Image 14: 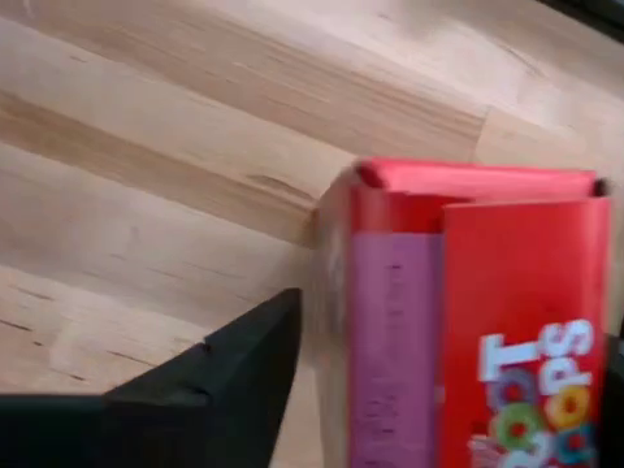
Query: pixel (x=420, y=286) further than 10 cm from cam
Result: No
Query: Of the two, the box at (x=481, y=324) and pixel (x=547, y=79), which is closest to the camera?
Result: The box at (x=481, y=324)
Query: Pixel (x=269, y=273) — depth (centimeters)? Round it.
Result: 18 cm
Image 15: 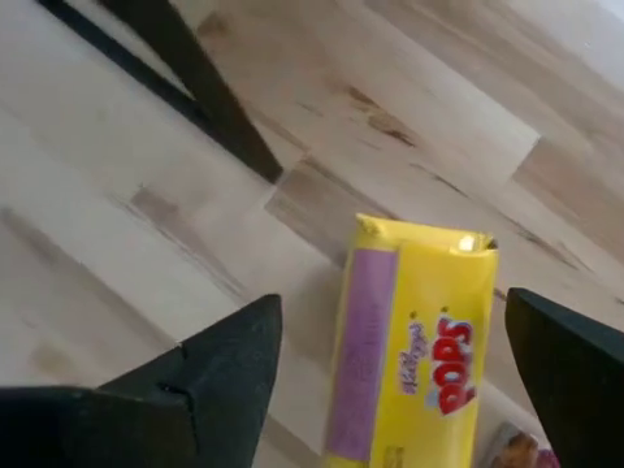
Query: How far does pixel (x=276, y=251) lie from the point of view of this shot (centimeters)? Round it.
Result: 24 cm
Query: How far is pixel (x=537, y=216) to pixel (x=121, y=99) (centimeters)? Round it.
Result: 25 cm
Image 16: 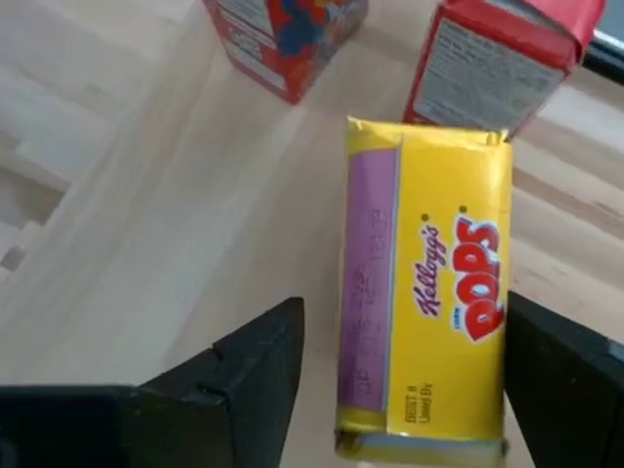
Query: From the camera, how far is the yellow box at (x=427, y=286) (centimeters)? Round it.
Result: 8 cm
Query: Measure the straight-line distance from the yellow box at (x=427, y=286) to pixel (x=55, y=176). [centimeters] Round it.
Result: 40 cm
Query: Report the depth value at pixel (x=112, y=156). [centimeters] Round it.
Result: 24 cm
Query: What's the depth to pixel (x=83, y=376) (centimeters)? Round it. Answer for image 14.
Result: 17 cm
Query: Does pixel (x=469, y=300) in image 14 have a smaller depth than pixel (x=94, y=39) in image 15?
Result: Yes
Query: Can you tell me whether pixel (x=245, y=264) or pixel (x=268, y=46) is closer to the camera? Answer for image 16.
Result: Pixel (x=268, y=46)
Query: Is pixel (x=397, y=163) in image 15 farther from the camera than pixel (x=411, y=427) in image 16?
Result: Yes
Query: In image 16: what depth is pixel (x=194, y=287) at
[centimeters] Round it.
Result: 22 cm
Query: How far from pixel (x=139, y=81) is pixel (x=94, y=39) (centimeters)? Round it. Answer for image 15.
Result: 4 cm
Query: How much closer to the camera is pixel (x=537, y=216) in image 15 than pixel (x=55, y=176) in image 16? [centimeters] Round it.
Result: 17 cm
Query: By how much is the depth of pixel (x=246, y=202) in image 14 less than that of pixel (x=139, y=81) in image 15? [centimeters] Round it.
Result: 8 cm
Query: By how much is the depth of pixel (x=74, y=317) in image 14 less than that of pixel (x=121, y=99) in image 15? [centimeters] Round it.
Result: 9 cm
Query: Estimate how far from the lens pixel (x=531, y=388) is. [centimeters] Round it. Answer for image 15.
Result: 9 cm
